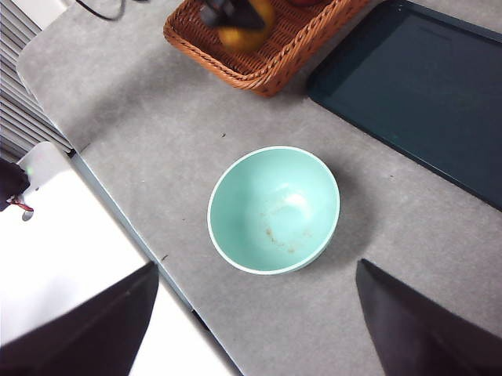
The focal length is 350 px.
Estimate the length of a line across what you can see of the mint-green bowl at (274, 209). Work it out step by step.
True size: about 11.7 cm
Opposite edges: (273, 146), (273, 273)
Size in the image = 273 - 146 = 127 px
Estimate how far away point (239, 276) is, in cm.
34.9
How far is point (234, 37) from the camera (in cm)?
42.2
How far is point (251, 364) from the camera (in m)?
0.311
